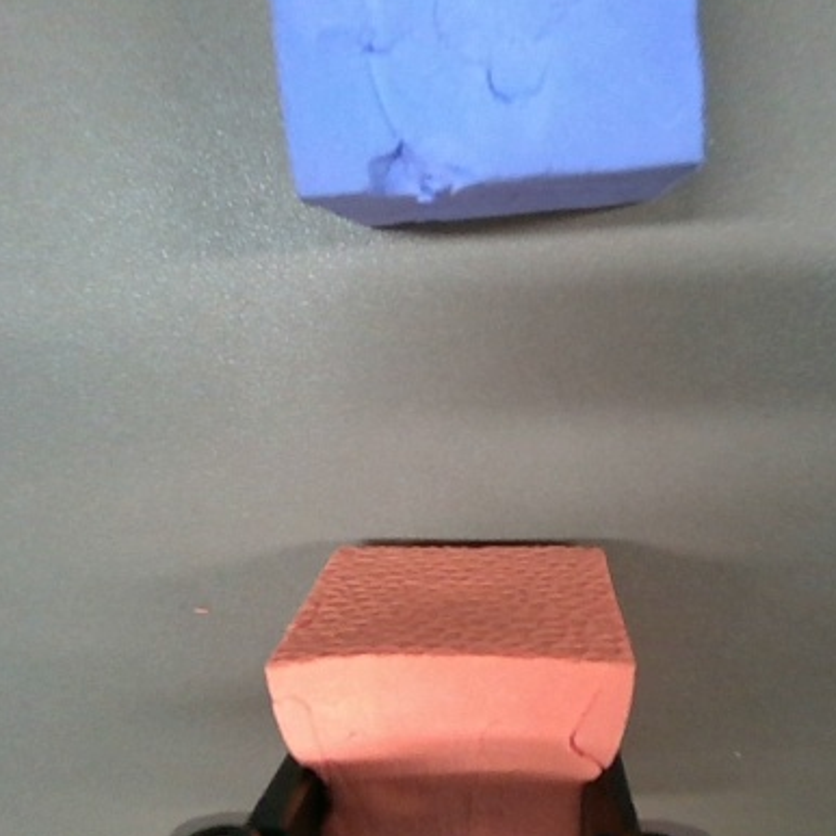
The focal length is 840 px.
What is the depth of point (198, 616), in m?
0.202
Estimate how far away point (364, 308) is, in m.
0.184
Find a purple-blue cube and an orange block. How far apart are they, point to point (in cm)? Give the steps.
Purple-blue cube: at (486, 87), depth ≈ 12.1 cm
Orange block: at (453, 659), depth ≈ 13.4 cm
Difference across the image ≈ 8.6 cm
Depth difference = 13.4 - 12.1 = 1.3 cm
Total distance = √(difference across the image² + depth difference²) = √(8.6² + 1.3²) = 8.7 cm
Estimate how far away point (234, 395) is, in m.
0.189
